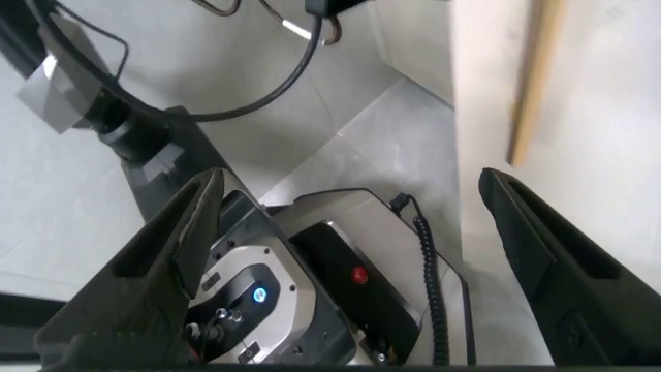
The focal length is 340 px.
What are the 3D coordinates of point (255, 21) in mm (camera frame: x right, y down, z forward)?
(-148, -321, 663)

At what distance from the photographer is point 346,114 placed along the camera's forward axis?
973mm

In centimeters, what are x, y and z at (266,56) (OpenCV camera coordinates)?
(-13.7, -27.5, 72.5)

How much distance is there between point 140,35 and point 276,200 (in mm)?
585

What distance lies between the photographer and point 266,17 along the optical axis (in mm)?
668

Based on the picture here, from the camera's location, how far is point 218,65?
2.278 feet

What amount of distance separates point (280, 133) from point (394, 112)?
13.35 inches

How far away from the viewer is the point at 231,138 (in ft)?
2.790

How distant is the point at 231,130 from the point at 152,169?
0.233 metres

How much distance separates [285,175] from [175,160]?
44.4cm

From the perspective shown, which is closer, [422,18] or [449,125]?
[422,18]

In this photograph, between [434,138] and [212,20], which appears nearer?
[212,20]

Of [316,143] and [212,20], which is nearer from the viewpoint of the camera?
[212,20]

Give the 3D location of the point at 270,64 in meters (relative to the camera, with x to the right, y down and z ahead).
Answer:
(-0.133, -0.263, 0.743)

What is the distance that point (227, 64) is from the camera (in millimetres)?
702

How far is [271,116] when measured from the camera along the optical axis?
0.853 metres

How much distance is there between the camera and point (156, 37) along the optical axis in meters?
0.606

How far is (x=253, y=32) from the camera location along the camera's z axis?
677mm

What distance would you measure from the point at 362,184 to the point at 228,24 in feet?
1.689

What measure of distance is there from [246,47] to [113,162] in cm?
36.4

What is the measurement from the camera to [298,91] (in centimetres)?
83.8
